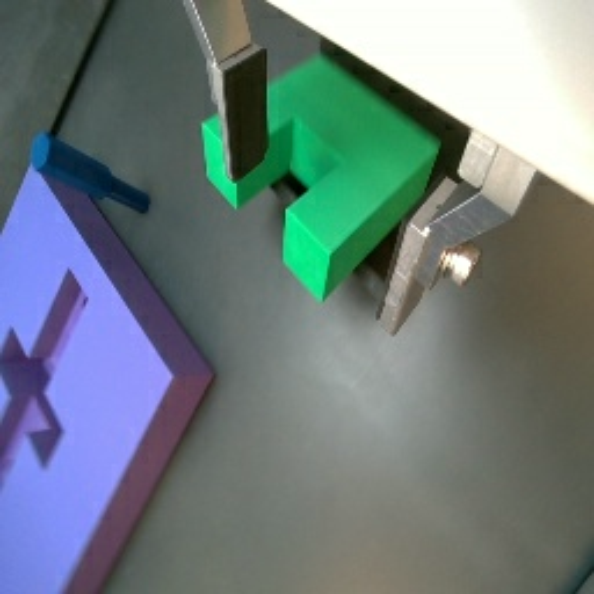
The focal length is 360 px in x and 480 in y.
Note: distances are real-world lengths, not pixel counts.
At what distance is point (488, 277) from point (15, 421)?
411 mm

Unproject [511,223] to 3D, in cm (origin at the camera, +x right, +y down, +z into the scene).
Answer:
(13.8, -3.5, 22.4)

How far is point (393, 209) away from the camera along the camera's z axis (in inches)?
8.19

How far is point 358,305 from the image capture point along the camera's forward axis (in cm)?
25.9

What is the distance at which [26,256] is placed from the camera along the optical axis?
0.329m

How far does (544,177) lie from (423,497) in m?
0.167

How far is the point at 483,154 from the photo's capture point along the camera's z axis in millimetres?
92

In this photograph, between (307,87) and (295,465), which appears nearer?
(307,87)

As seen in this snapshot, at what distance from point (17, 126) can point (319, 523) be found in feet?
1.438

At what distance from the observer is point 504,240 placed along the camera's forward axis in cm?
22.5

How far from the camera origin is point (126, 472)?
0.266 meters

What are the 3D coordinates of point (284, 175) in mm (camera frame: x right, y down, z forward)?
(-4, -63, 246)

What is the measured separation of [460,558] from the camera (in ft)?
0.720

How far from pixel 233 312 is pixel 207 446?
0.086 m

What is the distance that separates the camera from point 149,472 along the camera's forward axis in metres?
0.293

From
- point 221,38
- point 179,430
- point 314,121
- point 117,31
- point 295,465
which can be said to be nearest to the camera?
point 221,38

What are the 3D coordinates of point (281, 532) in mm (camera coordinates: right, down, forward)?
(-6, 129, 266)

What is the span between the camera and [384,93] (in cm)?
23.2

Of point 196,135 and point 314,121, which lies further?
point 196,135

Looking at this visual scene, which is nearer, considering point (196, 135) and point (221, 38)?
point (221, 38)

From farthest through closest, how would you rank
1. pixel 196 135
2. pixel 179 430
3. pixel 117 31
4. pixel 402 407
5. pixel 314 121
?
pixel 117 31
pixel 196 135
pixel 179 430
pixel 402 407
pixel 314 121

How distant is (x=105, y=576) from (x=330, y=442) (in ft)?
0.778

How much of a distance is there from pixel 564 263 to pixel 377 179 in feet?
0.393
